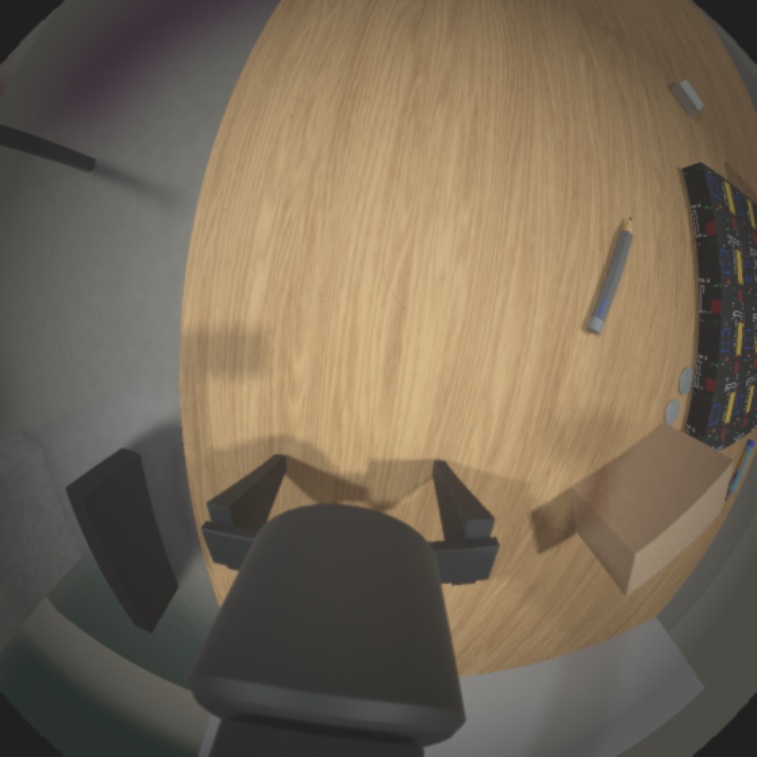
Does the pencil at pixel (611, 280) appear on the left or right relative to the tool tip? Right.
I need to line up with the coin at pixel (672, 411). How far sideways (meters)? 0.250 m right.
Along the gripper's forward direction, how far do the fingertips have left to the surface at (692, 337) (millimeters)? 6 mm.
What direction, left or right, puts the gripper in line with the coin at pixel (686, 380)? Right.
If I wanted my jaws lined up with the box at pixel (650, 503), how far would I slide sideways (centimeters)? 17.8 cm right.
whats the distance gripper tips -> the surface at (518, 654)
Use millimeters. 363 mm.
